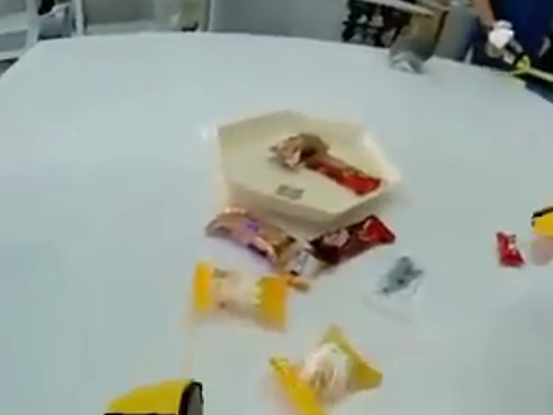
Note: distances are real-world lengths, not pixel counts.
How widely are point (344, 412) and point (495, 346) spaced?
145mm

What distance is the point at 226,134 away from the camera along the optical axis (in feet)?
1.511

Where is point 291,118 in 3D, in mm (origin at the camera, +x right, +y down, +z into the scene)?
(17, -117, 512)

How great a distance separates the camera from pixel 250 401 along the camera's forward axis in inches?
9.17

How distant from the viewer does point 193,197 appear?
40.2 cm

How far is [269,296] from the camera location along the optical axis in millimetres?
290

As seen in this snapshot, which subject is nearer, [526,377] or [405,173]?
[526,377]

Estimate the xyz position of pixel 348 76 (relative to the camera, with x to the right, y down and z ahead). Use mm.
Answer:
(145, -285, 805)

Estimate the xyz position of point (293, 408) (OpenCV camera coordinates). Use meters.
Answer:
(0.003, 0.129, 0.230)

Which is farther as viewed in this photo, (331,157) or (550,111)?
(550,111)

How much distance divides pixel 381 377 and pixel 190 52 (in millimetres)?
773

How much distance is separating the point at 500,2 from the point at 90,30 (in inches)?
71.50

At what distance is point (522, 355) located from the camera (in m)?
0.261

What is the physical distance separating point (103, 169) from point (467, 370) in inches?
16.50

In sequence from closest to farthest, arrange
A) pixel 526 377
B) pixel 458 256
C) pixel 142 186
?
pixel 526 377 → pixel 458 256 → pixel 142 186

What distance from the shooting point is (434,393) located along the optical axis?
23.9cm

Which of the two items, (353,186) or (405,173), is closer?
(353,186)

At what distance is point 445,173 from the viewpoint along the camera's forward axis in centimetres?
50.2

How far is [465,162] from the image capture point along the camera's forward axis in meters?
0.541

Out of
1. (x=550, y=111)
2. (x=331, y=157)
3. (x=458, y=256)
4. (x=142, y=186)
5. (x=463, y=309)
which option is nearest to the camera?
(x=463, y=309)

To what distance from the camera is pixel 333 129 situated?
50.6 cm

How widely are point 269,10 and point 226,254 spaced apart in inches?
37.68

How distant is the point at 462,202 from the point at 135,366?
40.6 cm
